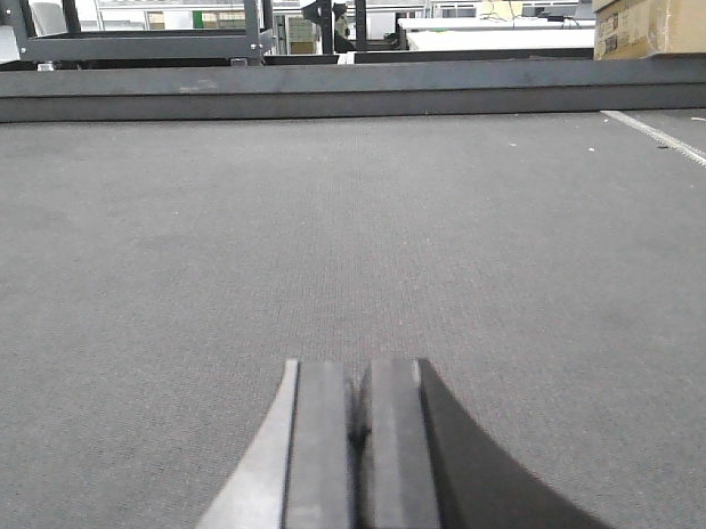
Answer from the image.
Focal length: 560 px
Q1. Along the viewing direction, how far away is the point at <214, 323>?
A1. 15 in

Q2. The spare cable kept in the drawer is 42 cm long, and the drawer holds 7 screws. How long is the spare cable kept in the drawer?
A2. 42 cm

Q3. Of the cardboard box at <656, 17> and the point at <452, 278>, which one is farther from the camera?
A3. the cardboard box at <656, 17>

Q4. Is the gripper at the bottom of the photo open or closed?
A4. Closed, or nearly so

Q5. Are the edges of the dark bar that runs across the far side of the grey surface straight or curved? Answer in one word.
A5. Straight

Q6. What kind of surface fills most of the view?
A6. It is a plain, flat grey surface with a fine texture.

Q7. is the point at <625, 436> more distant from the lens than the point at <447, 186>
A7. no

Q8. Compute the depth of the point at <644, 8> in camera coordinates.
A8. 31 in

